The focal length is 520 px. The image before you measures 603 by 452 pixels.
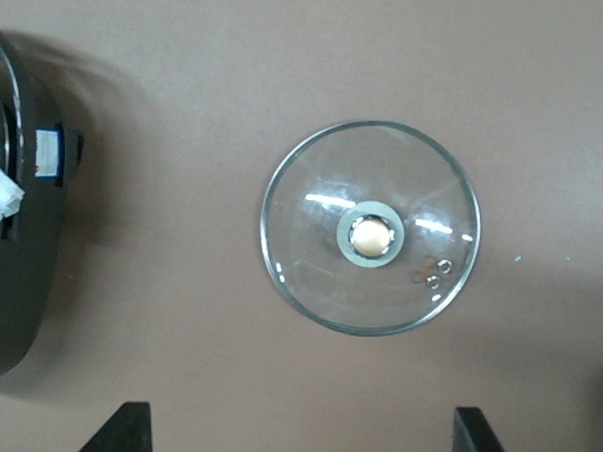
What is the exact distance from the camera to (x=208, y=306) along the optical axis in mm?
602

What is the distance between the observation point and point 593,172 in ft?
1.76

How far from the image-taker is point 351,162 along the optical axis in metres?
0.56

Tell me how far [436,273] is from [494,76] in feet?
0.73

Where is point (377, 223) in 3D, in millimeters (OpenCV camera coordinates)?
(76, -2, 509)

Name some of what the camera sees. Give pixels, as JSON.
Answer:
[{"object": "glass lid", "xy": [371, 227]}]

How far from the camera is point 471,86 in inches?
21.35

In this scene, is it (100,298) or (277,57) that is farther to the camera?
(100,298)

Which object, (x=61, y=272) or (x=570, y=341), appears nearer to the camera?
(x=570, y=341)

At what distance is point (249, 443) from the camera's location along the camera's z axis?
2.017 ft

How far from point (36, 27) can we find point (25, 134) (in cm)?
19.3

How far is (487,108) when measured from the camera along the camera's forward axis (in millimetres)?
543

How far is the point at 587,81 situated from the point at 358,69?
24.4cm

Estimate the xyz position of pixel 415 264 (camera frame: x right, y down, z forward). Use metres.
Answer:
(0.128, 0.043, 0.569)

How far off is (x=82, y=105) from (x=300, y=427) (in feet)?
1.46

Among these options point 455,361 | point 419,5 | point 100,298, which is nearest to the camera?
point 419,5

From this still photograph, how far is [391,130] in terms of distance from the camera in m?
0.56

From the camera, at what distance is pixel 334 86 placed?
21.98 inches
